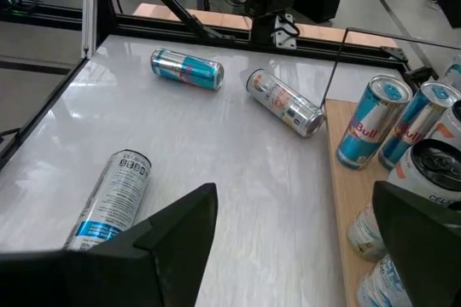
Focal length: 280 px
The longest visible dimension of the blue Red Bull can at pixel (386,97) is 14 cm.
The blue Red Bull can at pixel (386,97) appears at a camera distance of 32 cm.
The true width of the blue Red Bull can at pixel (386,97) is 5 cm.
